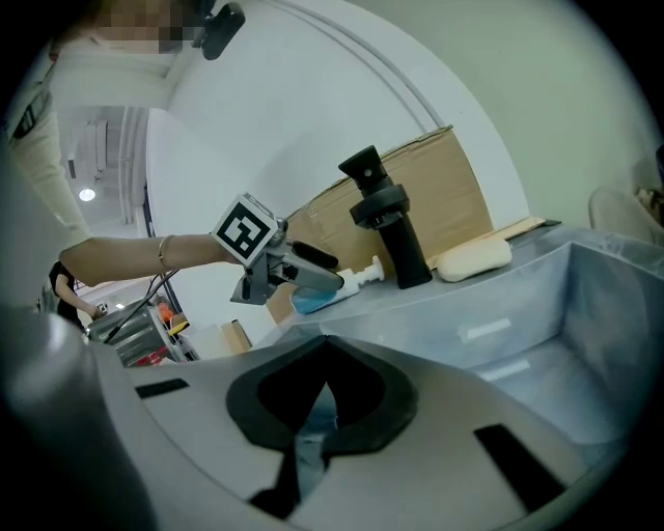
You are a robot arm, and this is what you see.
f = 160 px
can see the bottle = YES.
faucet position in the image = Not in this picture.
